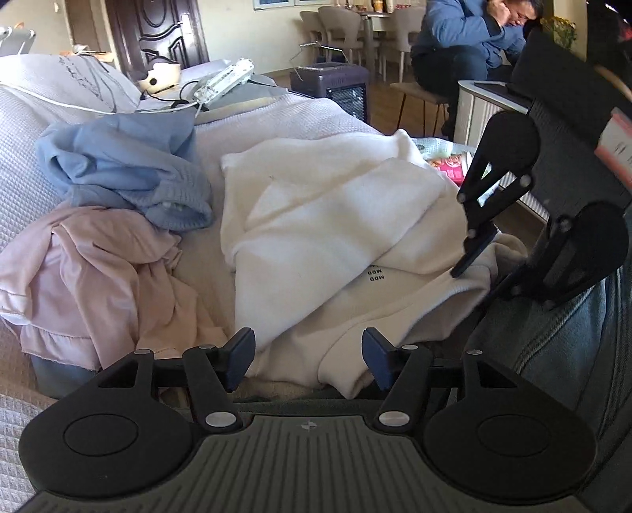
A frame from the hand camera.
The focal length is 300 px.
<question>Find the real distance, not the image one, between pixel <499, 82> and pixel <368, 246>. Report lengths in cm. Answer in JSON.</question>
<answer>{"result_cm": 101.6}</answer>
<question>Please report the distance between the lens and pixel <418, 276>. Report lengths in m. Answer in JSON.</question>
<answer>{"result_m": 0.287}</answer>
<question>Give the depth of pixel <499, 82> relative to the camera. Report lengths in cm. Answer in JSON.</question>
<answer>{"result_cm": 76.5}</answer>
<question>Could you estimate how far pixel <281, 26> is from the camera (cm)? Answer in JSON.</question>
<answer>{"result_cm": 260.0}</answer>
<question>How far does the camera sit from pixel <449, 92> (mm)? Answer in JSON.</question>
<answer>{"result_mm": 860}</answer>
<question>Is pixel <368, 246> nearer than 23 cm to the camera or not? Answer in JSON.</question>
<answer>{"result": false}</answer>
